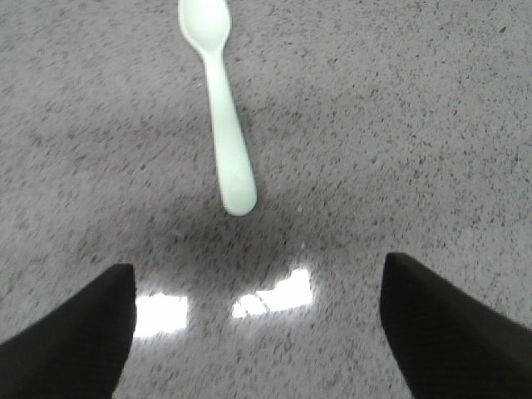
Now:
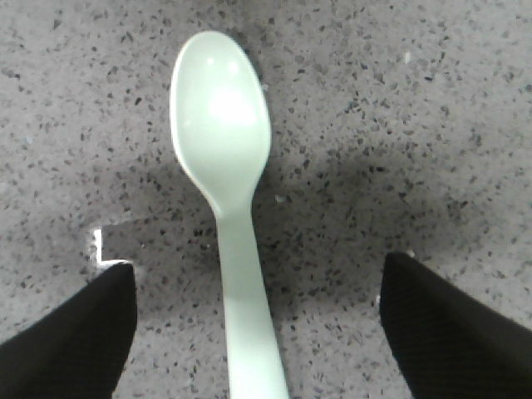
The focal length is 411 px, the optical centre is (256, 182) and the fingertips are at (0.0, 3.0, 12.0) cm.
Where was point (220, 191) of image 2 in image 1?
[206, 46]
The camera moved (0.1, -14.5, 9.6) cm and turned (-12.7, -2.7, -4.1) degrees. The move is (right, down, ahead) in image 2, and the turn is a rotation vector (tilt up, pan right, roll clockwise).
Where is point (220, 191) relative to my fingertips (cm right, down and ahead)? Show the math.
In image 1: (206, 46)
Lens distortion: small
Without the rotation = (206, 46) rotated by (12.7, 2.7, 4.1) degrees = (236, -67)
Disparity in y = -67 − 191 = -258 px
Pixels from centre = -67 − 182 = -249 px
Depth = (focal length × move down − pixels from centre × move ahead) / disparity = (411 × (-14.5) − (-249) × 9.6) / (-258) = (-5959.5 − (-2390.4)) / (-258) = -3569.1 / (-258) = 13.8 cm
Right of the camera = (x − centre x) × depth / focal length = (220 − 256) × 13.8 / 411 = -1.2 cm
Down from the camera = (y − centre y) × depth / focal length = (191 − 182) × 13.8 / 411 = 0.3 cm
From the fingertips = (right, down, depth) − fingertips = (-1.2, 0.3, 13.8) − (0.0, 3.0, 12.0) = (-1.2, -2.7, 1.8) cm
Between the fingers? no
